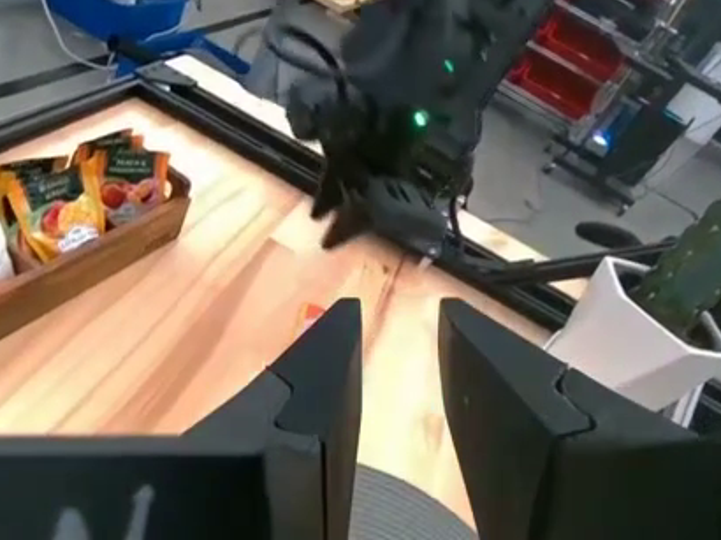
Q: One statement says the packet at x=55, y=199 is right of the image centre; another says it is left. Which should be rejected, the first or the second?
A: The first.
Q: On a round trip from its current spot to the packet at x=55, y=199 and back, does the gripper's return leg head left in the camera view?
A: No.
